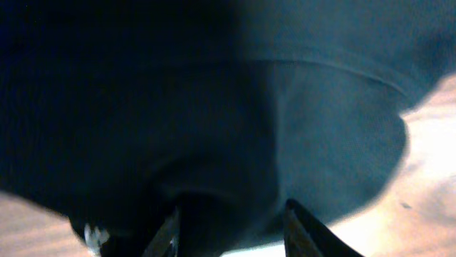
Input: How far must the fingertips go to be at the black garment located at [212, 106], in centimeters?
Output: 4.5 cm
